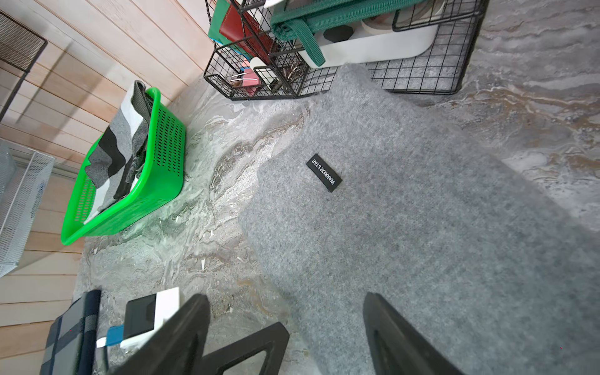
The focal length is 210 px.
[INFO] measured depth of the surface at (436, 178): 7 inches.
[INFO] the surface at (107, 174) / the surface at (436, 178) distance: 27 inches.
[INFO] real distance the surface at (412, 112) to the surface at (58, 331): 36 inches.
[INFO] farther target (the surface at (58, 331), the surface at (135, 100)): The surface at (58, 331).
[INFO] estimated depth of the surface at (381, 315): 3 inches.
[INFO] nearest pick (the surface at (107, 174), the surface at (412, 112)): The surface at (412, 112).
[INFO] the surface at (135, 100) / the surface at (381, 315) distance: 23 inches.
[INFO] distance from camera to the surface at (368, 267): 8 inches.
